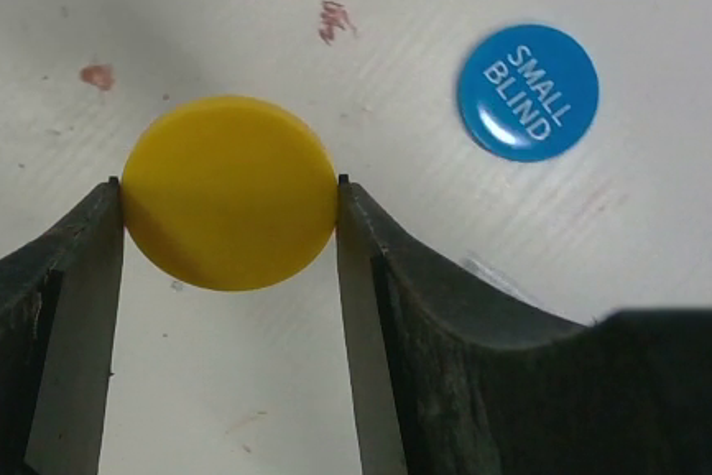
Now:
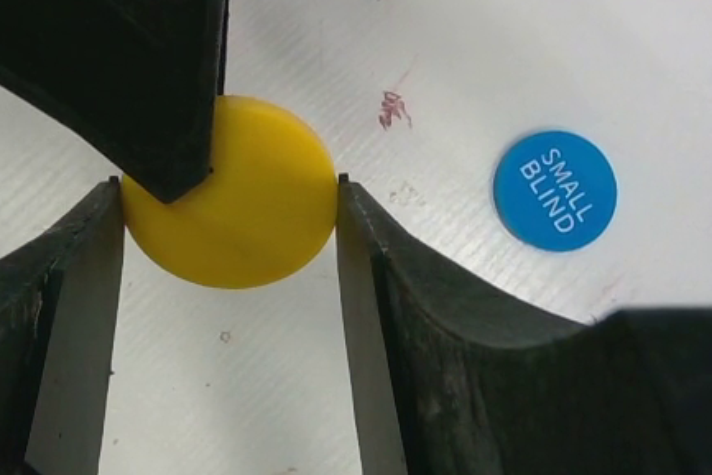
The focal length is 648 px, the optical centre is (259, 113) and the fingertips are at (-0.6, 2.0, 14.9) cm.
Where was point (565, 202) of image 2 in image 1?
[539, 105]
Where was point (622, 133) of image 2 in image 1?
[602, 21]
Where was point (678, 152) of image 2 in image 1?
[670, 33]
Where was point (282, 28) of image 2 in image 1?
out of view
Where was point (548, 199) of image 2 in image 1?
[519, 104]
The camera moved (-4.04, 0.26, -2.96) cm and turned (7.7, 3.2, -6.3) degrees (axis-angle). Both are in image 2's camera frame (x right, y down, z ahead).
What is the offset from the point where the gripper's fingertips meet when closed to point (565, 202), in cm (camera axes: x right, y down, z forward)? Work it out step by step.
In image 1: (539, 105)
Lens distortion: small
Without the rotation = (539, 105) rotated by (-7.7, -3.2, 6.3) degrees = (494, 220)
Parallax in x = 494 - 565 = -71 px
Pixels from centre = 494 - 259 = 235 px
Depth = (focal length × move right - pixels from centre × move ahead) / parallax = (648 × (-4.04) - 235 × (-2.96)) / (-71) = (-2617.92 - (-695.6)) / (-71) = -1922.32 / (-71) = 27.1 cm
Right of the camera ≈ 12.9 cm
Down from the camera ≈ 3.7 cm
From the fingertips = (right, down, depth) - fingertips = (12.9, 3.7, 27.1) - (-0.6, 2.0, 14.9) = (13.5, 1.7, 12.2) cm
Between the fingers? no
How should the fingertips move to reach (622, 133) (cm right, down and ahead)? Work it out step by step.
In image 1: (602, 21)
Lens distortion: small
Without the rotation = (602, 21) rotated by (-7.7, -3.2, 6.3) degrees = (558, 145)
Parallax in x = 558 - 622 = -64 px
Pixels from centre = 558 - 259 = 299 px
Depth = (focal length × move right - pixels from centre × move ahead) / parallax = (648 × (-4.04) - 299 × (-2.96)) / (-64) = (-2617.92 - (-885.04)) / (-64) = -1732.88 / (-64) = 27.1 cm
Right of the camera ≈ 15.3 cm
Down from the camera ≈ 0.9 cm
From the fingertips = (right, down, depth) - fingertips = (15.3, 0.9, 27.1) - (-0.6, 2.0, 14.9) = (15.9, -1.1, 12.2) cm
Between the fingers? no
